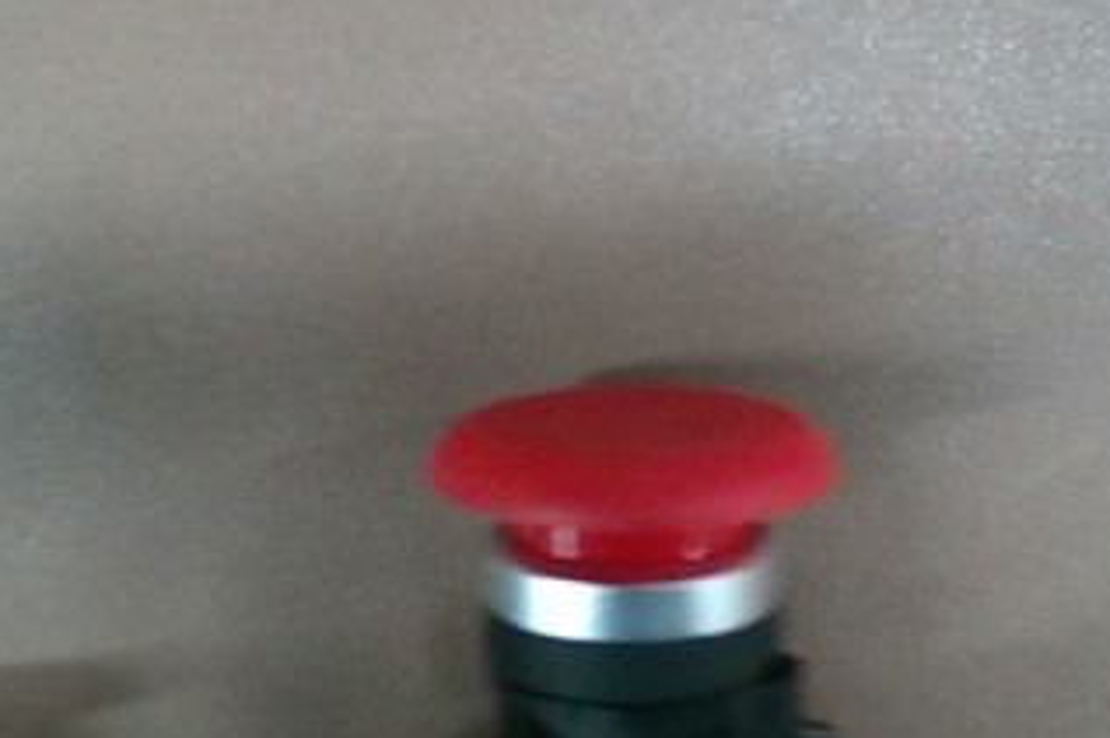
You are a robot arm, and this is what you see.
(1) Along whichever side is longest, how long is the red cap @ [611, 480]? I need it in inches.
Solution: 1.5 inches.
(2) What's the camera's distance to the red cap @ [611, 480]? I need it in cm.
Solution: 12.6 centimeters.
